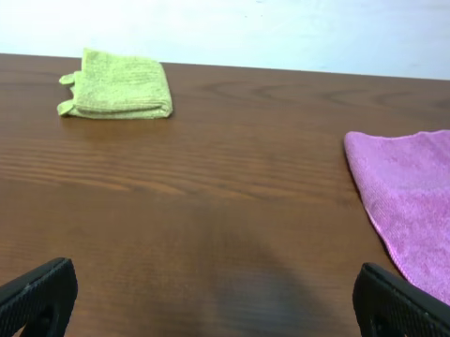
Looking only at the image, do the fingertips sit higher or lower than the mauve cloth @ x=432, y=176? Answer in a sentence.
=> The fingertips are lower in the image.
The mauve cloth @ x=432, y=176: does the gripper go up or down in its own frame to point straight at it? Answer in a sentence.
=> In the gripper's frame, the vertical direction toward the mauve cloth @ x=432, y=176 is down.
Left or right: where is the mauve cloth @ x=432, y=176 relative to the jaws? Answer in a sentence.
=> Measured against the claw, the mauve cloth @ x=432, y=176 lies right.
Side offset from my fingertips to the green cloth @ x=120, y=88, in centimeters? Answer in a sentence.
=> The horizontal offset in the image from the tool tip to the green cloth @ x=120, y=88 is 13.2 cm left.
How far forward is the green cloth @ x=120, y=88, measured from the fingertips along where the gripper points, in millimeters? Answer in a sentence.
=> The axial distance from the jaws to the green cloth @ x=120, y=88 is 367 mm.
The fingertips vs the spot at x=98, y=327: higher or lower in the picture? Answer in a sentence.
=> The fingertips are higher in the picture.
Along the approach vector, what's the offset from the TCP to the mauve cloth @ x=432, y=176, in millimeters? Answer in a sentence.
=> The approach-axis offset between the TCP and the mauve cloth @ x=432, y=176 is 246 mm.
